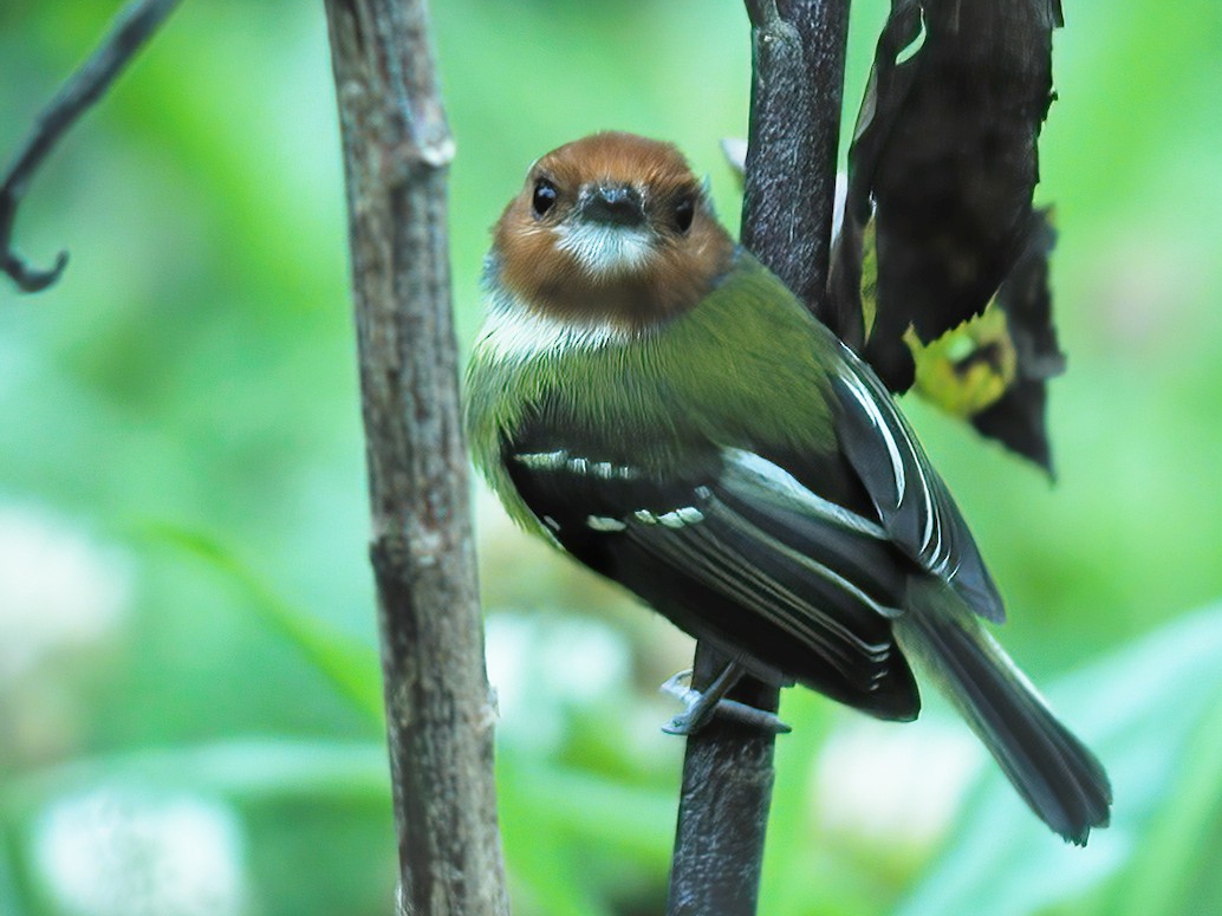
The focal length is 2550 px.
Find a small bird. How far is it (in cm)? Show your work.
Location: (739, 462)
Opposite edges: (501, 218), (1085, 836)
Size in pixels = √((1085 - 501)² + (836 - 218)²) = 850 px
Actual size ≈ 8.3 cm
Distance from the camera = focal length × actual size / size in pixels = 2550 × 8.3 / 850 = 24.9 cm
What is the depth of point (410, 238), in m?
0.17
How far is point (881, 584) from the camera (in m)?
0.24
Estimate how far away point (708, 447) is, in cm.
25.1
